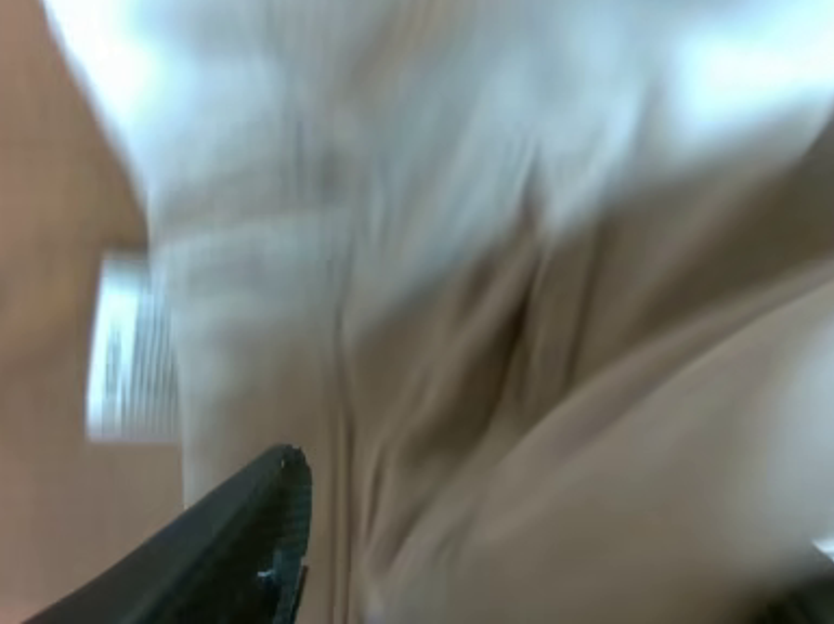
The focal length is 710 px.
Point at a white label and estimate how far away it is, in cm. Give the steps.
Pixel: (124, 354)
Endpoints: (92, 347), (170, 347)
Size in pixels = 170 − 92 = 78 px
Actual size ≈ 2.0 cm
Distance from the camera = focal length × actual size / size in pixels = 710 × 2.0 / 78 = 18.2 cm
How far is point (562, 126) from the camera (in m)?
0.161
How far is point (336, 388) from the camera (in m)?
0.186
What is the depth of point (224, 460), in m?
0.197
